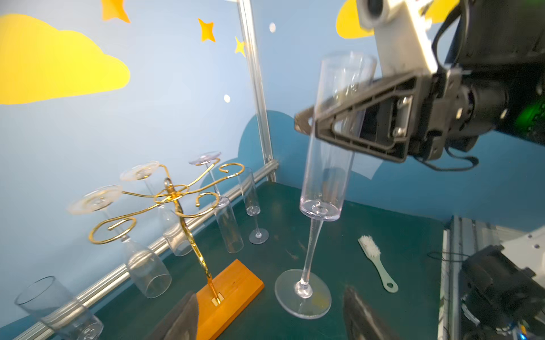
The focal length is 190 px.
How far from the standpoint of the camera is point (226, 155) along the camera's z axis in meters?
0.767

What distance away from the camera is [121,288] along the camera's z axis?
549mm

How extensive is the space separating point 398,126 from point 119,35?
1.973 ft

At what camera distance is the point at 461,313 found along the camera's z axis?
0.387 m

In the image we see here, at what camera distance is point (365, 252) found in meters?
0.535

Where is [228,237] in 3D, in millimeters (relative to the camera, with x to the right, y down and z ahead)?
(-99, 120, 472)

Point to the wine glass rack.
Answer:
(233, 286)

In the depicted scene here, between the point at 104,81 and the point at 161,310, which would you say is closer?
the point at 104,81

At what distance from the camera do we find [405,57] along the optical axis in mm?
166

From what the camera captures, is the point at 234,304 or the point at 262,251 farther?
the point at 262,251

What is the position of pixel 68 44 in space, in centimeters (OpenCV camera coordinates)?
(-40.2, -26.7, 38.6)

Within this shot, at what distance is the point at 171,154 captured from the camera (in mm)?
597

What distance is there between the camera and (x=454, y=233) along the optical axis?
1.779ft

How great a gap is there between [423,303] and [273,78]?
2.564ft

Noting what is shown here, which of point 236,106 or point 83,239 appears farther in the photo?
point 236,106

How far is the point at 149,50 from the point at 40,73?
216 mm

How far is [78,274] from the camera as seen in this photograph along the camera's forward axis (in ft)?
1.577

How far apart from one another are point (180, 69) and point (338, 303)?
72.0cm
